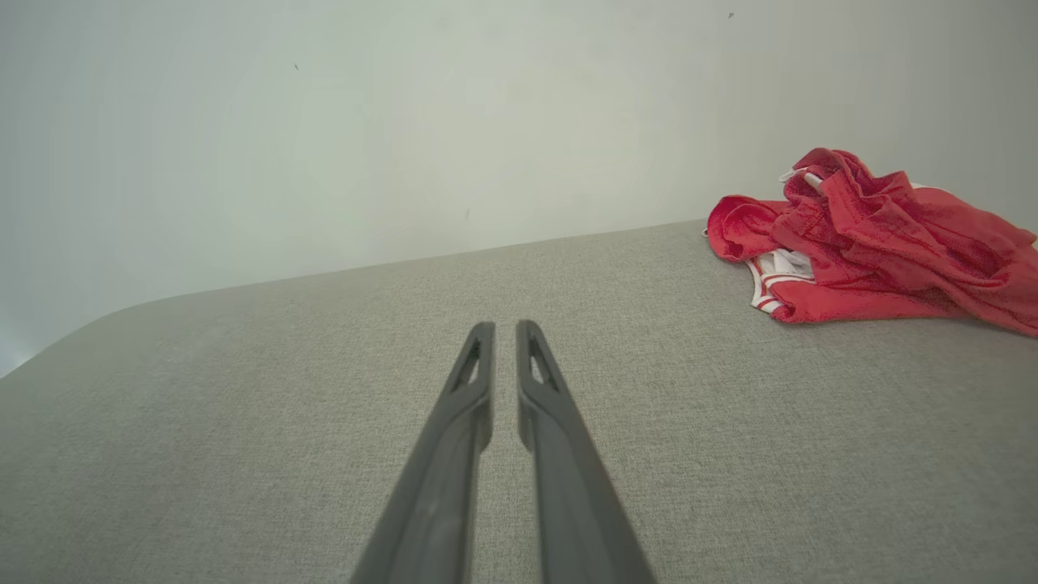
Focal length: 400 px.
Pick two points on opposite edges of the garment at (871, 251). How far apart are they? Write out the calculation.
Real size: about 9.7 cm
Endpoints: (868, 318), (876, 177)
Size in pixels = sqrt((876 - 868)^2 + (318 - 177)^2) = 141 px
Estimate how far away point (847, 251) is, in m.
0.267
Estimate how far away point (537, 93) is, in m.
0.542
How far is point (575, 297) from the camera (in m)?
0.338
